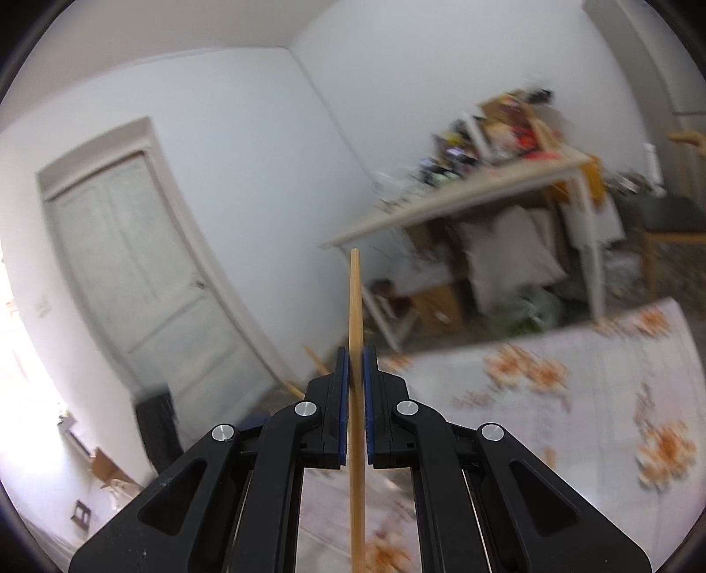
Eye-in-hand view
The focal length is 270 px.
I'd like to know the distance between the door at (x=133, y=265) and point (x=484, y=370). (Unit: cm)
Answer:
About 180.8cm
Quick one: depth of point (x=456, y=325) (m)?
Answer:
About 1.380m
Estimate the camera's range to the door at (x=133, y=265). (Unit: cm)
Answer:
About 121.1cm
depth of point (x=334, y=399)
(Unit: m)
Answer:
About 0.083m
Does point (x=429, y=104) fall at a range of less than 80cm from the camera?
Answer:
No
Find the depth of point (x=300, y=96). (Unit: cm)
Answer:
About 199.1cm
